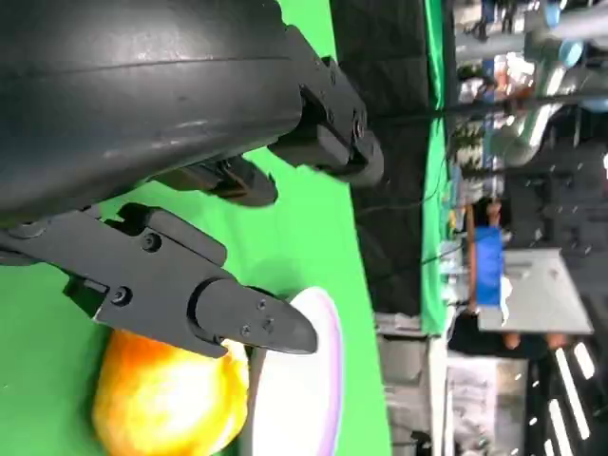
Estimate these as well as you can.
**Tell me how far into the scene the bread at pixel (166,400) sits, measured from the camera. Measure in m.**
0.160 m.

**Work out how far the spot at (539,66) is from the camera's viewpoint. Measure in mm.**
1381 mm.

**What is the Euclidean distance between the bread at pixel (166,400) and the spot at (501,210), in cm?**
273.2 cm.

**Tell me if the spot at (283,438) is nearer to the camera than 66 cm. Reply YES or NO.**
YES.

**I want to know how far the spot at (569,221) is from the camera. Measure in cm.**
227.5 cm.

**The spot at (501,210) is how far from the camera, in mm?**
2521 mm.

